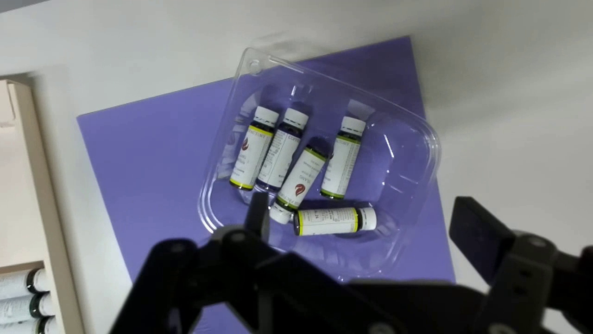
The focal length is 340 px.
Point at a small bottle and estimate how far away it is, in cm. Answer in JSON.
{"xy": [349, 219], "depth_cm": 32.7}
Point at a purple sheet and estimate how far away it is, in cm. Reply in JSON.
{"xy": [147, 146], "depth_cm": 33.1}
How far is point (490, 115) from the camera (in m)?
0.34
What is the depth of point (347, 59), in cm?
32.7
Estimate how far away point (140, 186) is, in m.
0.34
